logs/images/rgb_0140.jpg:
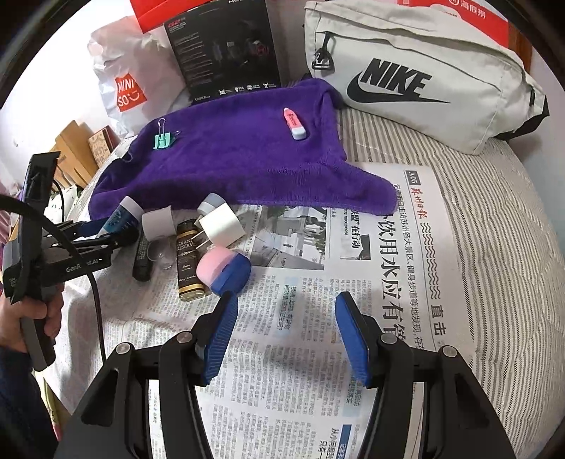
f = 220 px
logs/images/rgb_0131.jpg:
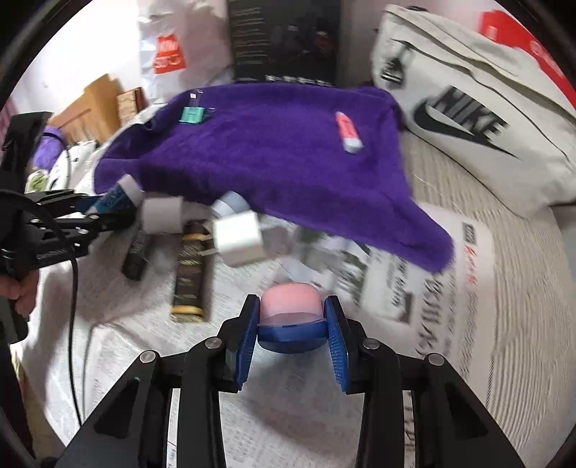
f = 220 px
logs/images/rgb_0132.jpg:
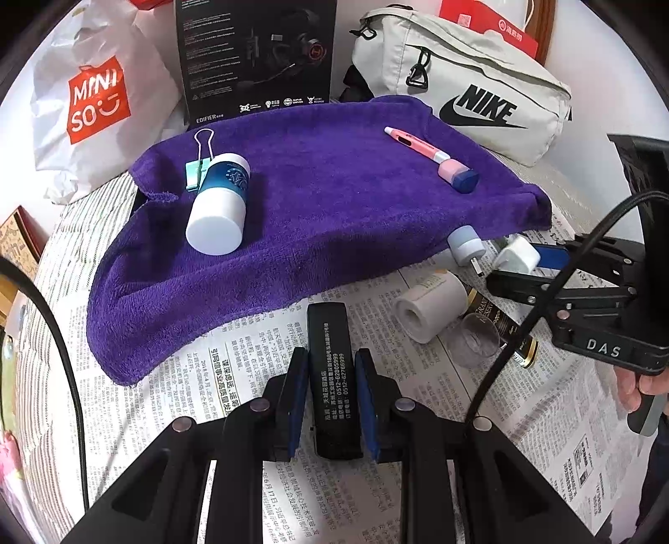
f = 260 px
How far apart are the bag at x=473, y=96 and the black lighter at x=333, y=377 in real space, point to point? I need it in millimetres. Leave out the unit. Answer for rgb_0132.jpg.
382
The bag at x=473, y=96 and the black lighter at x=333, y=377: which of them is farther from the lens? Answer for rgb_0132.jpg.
bag
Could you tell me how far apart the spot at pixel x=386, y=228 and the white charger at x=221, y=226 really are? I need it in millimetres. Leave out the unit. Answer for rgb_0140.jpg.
135
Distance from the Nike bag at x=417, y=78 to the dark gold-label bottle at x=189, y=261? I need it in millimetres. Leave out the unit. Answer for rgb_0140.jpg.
329
